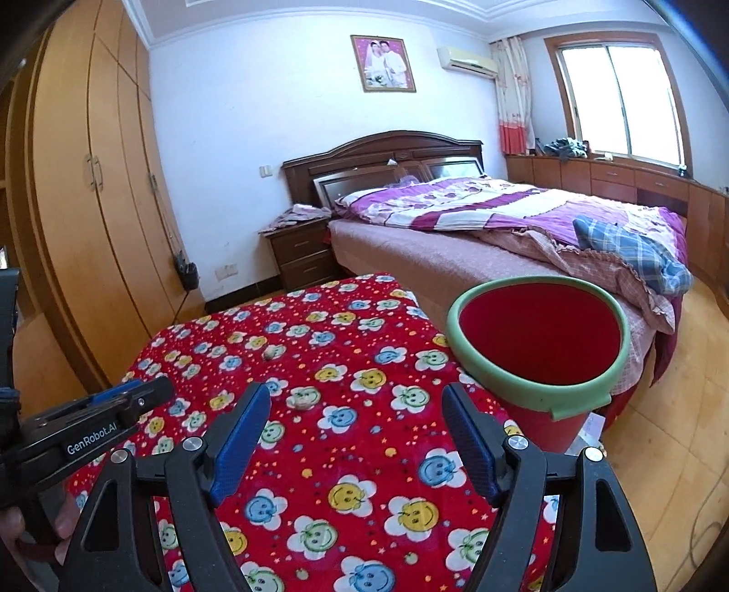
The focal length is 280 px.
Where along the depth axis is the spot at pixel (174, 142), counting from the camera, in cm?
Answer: It's roughly 146.9 cm from the lens.
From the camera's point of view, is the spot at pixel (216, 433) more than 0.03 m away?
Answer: yes
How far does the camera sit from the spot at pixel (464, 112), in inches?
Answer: I'd say 90.3 in.
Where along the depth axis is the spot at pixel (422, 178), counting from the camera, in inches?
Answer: 88.4 in.
